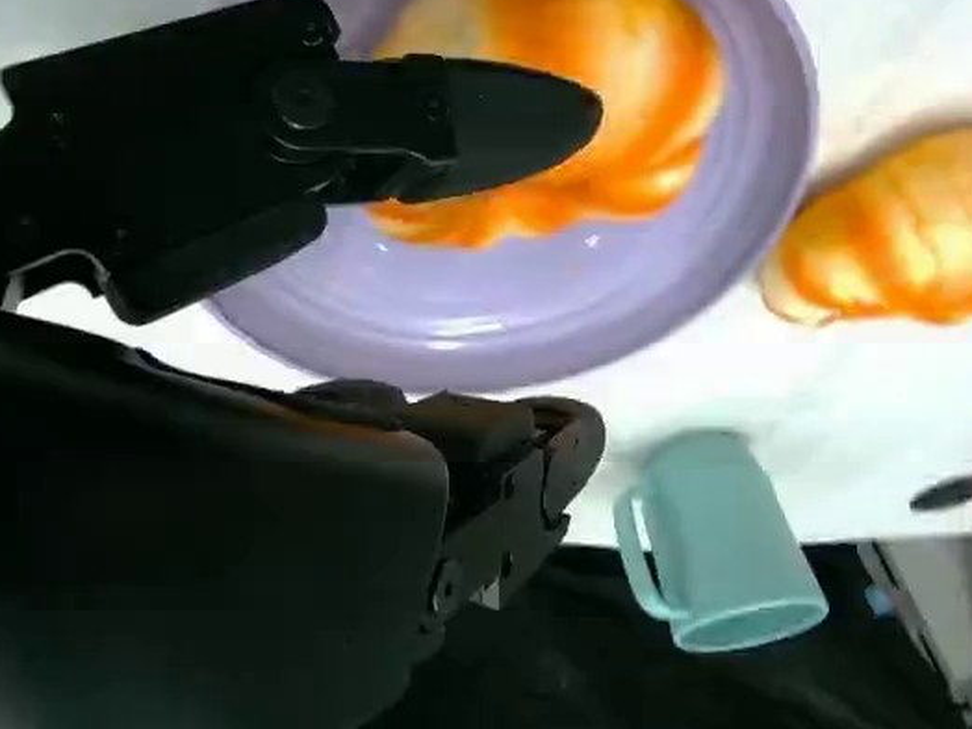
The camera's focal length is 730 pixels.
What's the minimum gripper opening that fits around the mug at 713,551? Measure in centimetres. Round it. approximately 9cm
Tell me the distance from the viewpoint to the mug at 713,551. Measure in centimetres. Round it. approximately 36cm
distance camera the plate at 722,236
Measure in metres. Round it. approximately 0.26m
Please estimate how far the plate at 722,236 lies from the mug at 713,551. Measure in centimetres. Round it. approximately 18cm
